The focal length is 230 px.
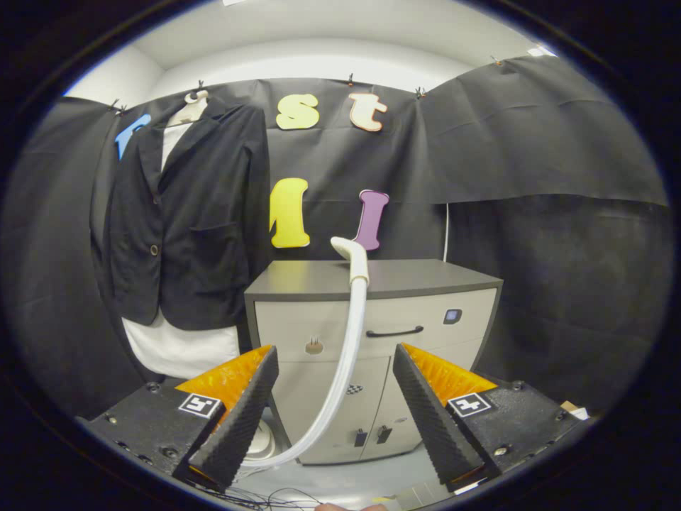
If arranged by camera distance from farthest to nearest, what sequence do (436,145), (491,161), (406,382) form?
(436,145)
(491,161)
(406,382)

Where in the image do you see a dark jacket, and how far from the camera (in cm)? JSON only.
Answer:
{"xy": [194, 213], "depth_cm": 38.8}

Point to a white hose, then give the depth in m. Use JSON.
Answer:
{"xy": [343, 362], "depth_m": 0.282}

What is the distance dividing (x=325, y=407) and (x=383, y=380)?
207mm

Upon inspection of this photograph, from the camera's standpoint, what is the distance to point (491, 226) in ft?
2.46

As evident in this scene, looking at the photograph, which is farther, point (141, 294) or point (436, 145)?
point (436, 145)

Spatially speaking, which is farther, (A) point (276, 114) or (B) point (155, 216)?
(A) point (276, 114)

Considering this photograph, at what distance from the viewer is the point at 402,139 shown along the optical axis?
3.081ft

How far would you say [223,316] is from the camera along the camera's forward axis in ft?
1.32

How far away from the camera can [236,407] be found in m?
0.07

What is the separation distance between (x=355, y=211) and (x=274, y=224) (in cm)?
33.5

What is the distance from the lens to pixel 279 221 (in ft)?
2.78

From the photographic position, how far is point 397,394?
43.3 centimetres

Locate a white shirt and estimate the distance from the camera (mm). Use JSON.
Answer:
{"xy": [180, 348], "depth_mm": 369}

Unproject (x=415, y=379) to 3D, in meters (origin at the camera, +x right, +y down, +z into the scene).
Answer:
(0.038, 0.070, 0.096)

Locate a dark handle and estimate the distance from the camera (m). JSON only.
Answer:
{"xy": [394, 331], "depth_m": 0.403}

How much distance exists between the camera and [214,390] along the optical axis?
0.08 meters

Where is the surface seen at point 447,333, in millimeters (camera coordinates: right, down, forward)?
(228, 189, 431)

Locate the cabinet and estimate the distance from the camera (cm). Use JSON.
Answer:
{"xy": [425, 312], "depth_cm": 40.9}

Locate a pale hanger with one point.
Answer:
(191, 105)

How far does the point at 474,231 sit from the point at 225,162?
0.91 metres

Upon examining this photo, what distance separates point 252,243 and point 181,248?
5.98 inches

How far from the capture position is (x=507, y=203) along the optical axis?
65.4 centimetres
